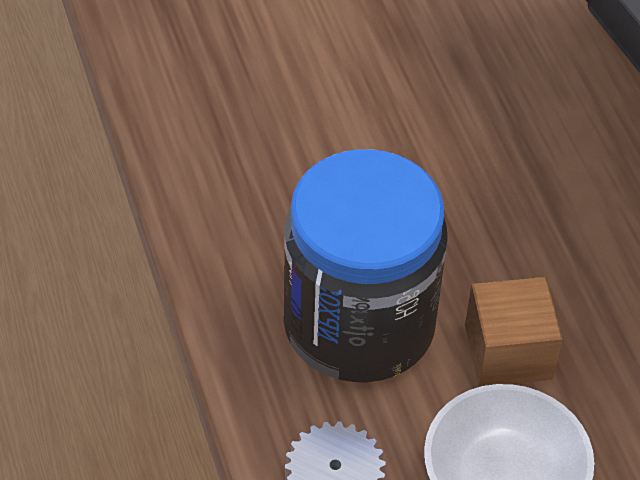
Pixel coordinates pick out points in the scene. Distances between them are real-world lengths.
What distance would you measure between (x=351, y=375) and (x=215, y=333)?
0.074 metres

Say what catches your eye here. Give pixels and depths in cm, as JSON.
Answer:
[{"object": "block", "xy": [513, 331], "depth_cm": 80.0}]

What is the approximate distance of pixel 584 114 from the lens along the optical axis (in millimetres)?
931

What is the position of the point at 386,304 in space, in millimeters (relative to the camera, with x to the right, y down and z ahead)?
(30, 29, 767)

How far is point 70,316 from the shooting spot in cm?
158.7

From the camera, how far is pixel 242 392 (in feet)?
2.687

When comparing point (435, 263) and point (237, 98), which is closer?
point (435, 263)

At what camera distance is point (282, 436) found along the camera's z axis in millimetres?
805

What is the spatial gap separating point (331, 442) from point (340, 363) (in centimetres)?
4.0

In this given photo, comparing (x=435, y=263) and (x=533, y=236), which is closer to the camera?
(x=435, y=263)

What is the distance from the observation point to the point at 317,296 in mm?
773

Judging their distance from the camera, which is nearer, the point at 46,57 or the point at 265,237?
the point at 265,237

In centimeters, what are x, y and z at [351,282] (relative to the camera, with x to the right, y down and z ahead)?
(1.4, 1.9, 76.1)

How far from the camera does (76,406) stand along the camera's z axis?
1529 mm

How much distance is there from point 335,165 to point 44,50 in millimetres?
1063

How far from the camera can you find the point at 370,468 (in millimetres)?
779

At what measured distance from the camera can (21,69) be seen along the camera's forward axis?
1.773 meters

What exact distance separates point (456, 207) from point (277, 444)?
0.555ft
